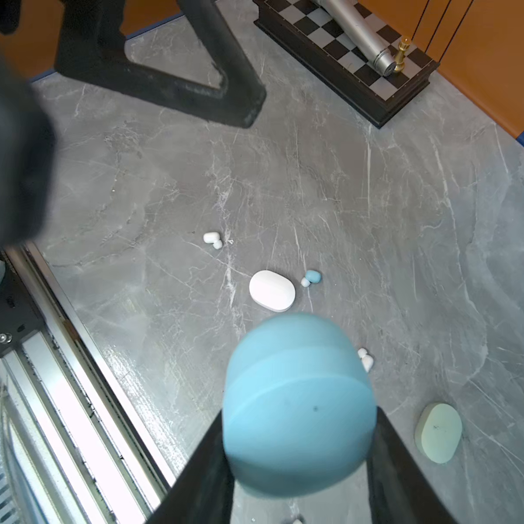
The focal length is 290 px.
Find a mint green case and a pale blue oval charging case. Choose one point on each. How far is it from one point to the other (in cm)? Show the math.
Mint green case: at (439, 432), depth ≈ 33.1 cm
Pale blue oval charging case: at (297, 404), depth ≈ 6.7 cm
Difference across the image ≈ 21.9 cm
Depth difference = 33.1 - 6.7 = 26.4 cm
Distance = √(difference across the image² + depth difference²) = √(21.9² + 26.4²) = 34.3 cm
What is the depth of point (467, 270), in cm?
43.1
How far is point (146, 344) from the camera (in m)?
0.355
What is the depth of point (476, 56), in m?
0.529
